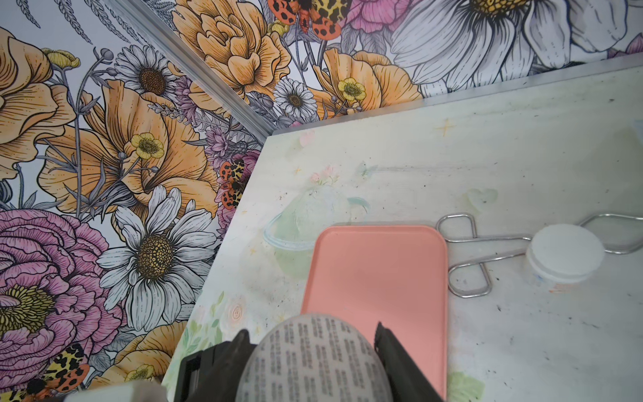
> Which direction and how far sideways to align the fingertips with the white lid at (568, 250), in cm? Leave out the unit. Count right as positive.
+21.2
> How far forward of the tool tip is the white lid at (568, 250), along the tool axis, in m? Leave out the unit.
0.095
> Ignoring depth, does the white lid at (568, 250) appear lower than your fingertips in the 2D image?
no
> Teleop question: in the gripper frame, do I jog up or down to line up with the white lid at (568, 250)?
down
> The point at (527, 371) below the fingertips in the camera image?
yes
